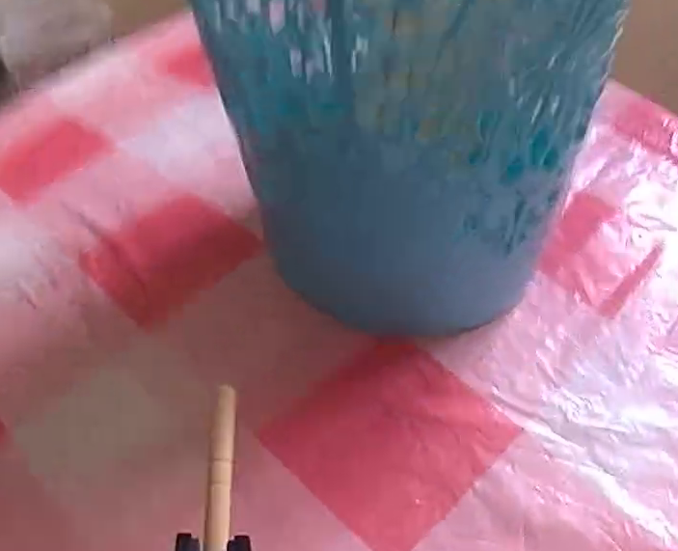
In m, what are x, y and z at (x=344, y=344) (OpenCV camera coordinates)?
(0.002, 0.022, 0.190)

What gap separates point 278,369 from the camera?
0.603 ft

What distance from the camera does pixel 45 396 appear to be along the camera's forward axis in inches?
6.93

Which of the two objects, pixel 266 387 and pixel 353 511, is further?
pixel 266 387

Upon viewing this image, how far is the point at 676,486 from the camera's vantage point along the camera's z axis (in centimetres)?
15.3

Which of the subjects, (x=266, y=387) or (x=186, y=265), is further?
(x=186, y=265)

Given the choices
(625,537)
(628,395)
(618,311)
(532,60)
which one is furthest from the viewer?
(618,311)

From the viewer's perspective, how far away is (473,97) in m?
0.130

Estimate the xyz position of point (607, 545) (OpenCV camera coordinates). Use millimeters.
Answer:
(79, 69, 142)

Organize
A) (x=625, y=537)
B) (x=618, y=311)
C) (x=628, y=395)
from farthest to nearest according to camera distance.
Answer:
(x=618, y=311), (x=628, y=395), (x=625, y=537)

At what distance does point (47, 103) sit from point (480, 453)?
0.294m

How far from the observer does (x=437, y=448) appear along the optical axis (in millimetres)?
165

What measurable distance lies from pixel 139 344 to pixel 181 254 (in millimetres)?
44

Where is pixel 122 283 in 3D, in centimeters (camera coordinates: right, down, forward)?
(-8.0, 0.1, 21.1)

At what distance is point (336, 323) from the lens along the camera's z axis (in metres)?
0.196

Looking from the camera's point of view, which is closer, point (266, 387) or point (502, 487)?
point (502, 487)

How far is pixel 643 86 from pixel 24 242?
106.7 cm

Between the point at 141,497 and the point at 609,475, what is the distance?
0.455 ft

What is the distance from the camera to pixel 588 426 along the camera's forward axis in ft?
0.552

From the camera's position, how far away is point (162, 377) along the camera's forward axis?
0.181 m

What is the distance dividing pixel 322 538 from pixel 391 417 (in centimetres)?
4.2

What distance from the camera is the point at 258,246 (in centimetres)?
22.2

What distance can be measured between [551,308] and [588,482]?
0.065 metres
